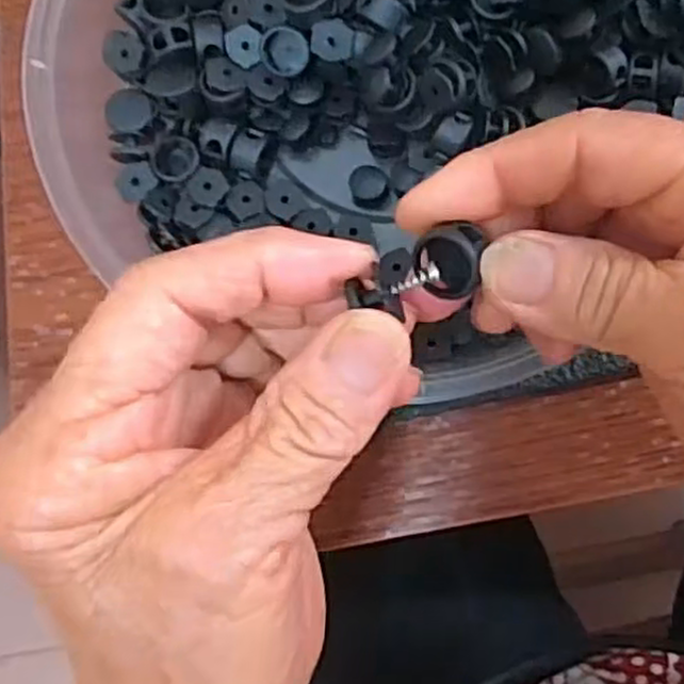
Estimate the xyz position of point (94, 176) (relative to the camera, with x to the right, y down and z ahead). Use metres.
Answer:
(-0.081, -0.057, 0.278)

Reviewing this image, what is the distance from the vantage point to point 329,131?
0.284 m

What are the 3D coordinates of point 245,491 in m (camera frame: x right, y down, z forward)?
(-0.017, 0.027, 0.158)

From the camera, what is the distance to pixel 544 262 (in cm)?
17.4

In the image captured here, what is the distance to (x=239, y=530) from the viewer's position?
157 mm

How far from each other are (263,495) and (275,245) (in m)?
0.049

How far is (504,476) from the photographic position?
10.83 inches

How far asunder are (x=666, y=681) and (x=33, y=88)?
32.6cm

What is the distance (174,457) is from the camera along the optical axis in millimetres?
167

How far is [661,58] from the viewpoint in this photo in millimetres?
238

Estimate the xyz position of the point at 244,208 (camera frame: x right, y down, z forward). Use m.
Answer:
(-0.032, -0.048, 0.278)

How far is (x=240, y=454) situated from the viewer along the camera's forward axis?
16.5cm

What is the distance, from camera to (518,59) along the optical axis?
9.63 inches

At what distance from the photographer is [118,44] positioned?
0.922ft

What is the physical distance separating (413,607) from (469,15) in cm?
26.7
